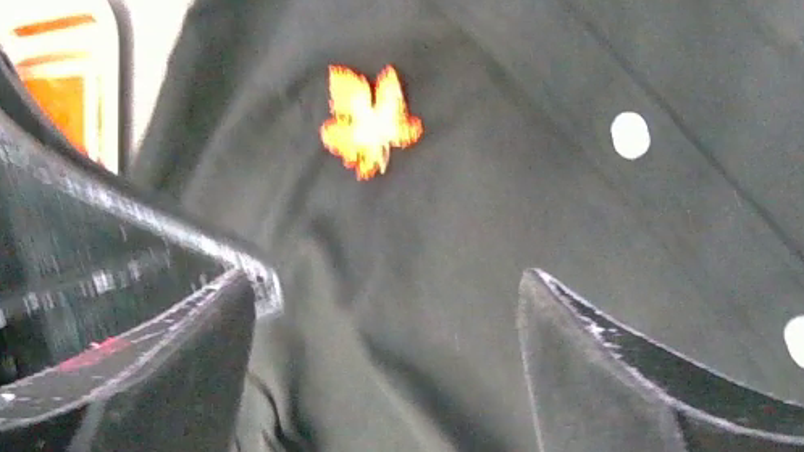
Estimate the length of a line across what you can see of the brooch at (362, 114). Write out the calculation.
Real size ≈ 5.0 cm
Edge pixels: (339, 65), (387, 164)
Size in the image = √((387 − 339)² + (164 − 65)²) = 110 px
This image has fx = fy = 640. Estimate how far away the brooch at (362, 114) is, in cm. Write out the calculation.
Distance from the camera = focal length × real size ÷ size in the image = 640 × 5.0 ÷ 110 = 29.1 cm
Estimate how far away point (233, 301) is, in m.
0.128
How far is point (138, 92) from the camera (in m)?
0.368
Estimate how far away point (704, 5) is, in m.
0.199
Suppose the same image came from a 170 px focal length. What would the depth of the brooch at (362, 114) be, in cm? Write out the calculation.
Distance from the camera = focal length × real size ÷ size in the image = 170 × 5.0 ÷ 110 = 7.7 cm
